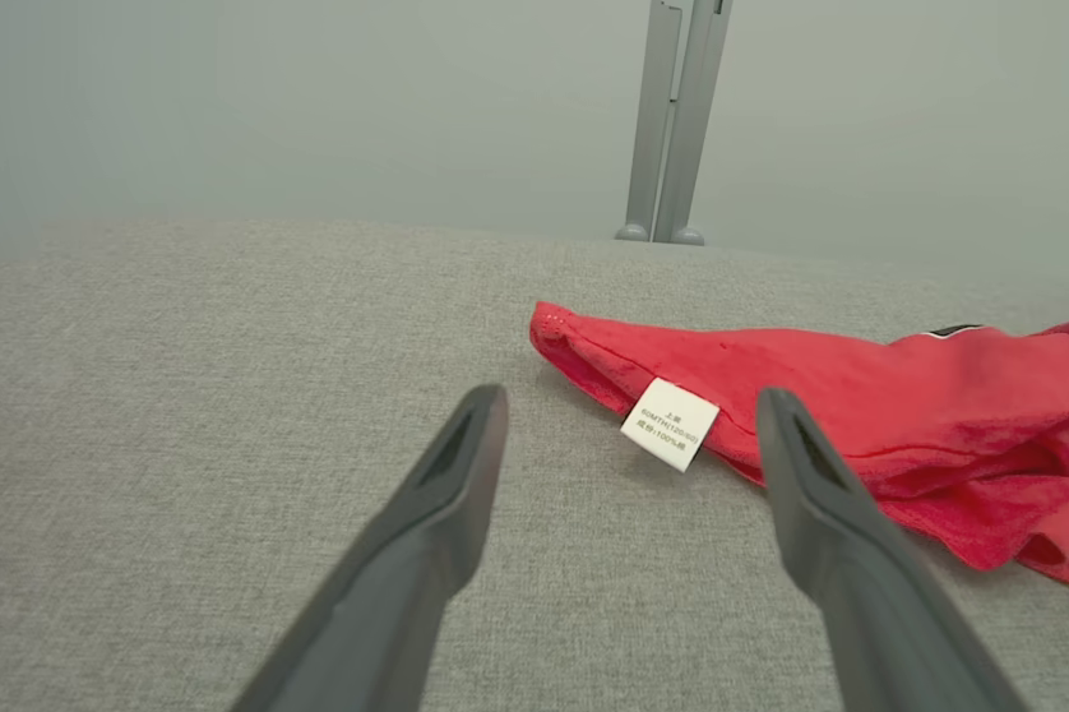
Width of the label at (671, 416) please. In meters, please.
About 0.025 meters
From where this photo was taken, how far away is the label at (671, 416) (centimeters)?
About 21.2 centimeters
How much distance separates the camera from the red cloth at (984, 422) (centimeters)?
About 19.7 centimeters
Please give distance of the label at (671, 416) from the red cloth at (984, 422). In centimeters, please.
About 10.0 centimeters
